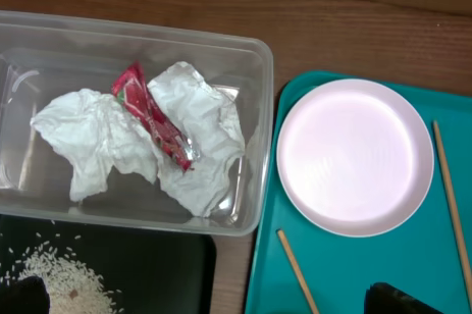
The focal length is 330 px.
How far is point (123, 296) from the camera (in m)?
0.388
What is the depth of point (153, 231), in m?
0.397
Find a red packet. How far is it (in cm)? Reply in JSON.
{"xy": [130, 92], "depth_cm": 36.3}
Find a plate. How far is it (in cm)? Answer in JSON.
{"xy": [355, 148], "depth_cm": 40.8}
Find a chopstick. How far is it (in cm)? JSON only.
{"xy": [436, 129], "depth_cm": 41.1}
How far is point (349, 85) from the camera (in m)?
0.403
